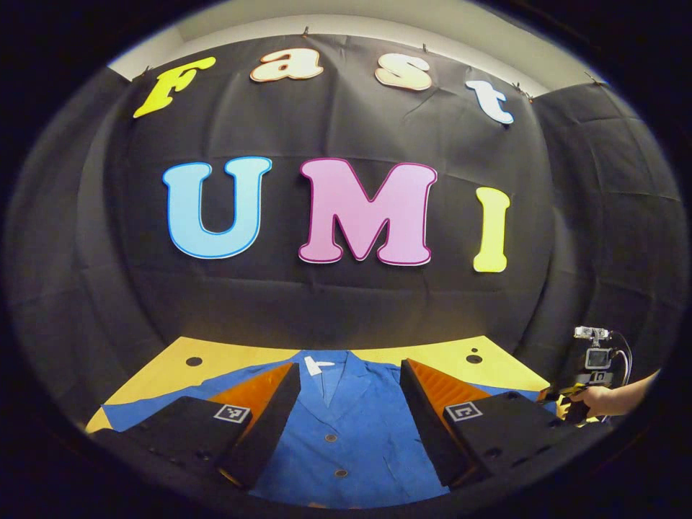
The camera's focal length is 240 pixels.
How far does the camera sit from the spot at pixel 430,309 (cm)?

approx. 70.2 cm

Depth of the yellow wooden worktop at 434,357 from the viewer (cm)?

approx. 65.2 cm

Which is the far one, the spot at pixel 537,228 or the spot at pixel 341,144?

the spot at pixel 537,228

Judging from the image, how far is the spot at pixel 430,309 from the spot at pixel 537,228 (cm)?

approx. 56.9 cm

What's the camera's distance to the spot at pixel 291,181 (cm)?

approx. 56.1 cm

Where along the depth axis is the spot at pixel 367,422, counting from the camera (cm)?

approx. 37.0 cm

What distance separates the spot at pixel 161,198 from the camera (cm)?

approx. 52.3 cm

